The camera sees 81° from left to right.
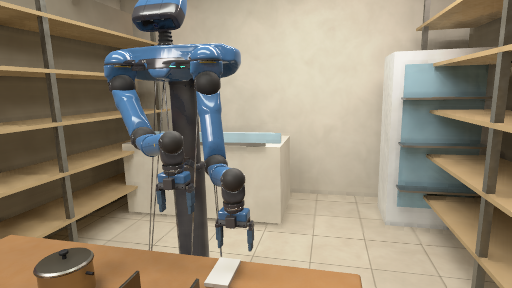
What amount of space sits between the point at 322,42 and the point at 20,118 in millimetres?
3426

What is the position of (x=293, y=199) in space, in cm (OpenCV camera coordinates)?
(50.7, 75.0, 404.9)

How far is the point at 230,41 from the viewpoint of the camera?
13.614 feet

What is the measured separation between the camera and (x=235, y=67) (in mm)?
1402

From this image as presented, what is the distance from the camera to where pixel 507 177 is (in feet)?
7.145

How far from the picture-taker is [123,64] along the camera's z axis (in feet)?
4.411

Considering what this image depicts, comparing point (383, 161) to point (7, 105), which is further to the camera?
point (383, 161)

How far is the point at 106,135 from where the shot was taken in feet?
12.882

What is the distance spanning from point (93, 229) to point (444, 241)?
3.613 meters

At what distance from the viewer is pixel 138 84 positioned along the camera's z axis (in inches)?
181.00

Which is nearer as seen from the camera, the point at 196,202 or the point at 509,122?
the point at 196,202

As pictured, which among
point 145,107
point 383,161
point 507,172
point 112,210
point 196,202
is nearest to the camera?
point 196,202

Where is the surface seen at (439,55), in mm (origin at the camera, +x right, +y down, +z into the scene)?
(1734, -836, 2831)

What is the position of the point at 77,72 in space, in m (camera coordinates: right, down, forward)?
(-1.622, -0.650, 2.723)

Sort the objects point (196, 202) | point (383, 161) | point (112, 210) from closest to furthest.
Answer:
1. point (196, 202)
2. point (383, 161)
3. point (112, 210)

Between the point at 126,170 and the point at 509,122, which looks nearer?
the point at 509,122

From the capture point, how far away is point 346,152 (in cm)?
404.7

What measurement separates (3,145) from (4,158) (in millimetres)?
117

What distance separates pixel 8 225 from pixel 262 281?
2709mm

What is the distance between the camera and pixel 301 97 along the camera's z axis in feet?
13.313

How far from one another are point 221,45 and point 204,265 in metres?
0.905

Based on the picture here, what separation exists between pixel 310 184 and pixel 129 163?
2402mm

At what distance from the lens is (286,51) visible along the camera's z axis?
399.8 centimetres
